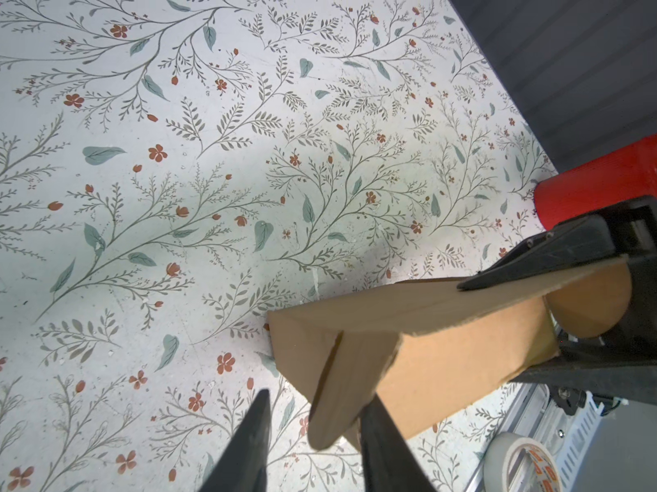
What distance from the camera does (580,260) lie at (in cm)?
16.2

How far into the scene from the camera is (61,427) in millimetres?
194

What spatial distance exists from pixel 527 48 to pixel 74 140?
0.748 meters

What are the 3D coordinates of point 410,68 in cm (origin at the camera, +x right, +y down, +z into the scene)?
(13.1, -26.7, 45.2)

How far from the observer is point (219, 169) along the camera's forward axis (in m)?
0.287

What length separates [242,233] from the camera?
28.2 centimetres

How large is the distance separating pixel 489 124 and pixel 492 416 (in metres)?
0.433

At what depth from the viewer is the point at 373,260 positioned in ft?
1.114

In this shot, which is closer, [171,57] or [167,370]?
[167,370]

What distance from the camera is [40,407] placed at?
0.192 meters

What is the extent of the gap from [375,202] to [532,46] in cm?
49.3

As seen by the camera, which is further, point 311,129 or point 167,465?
point 311,129

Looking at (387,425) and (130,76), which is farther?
(130,76)

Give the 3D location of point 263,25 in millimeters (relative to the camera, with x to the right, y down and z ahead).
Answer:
(-85, -267, 353)

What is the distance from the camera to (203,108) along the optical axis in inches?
11.59

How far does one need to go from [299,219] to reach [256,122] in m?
0.118

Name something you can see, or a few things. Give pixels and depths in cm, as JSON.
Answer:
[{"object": "red pencil cup", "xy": [611, 183], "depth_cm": 41.2}]

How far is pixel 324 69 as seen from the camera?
378 mm
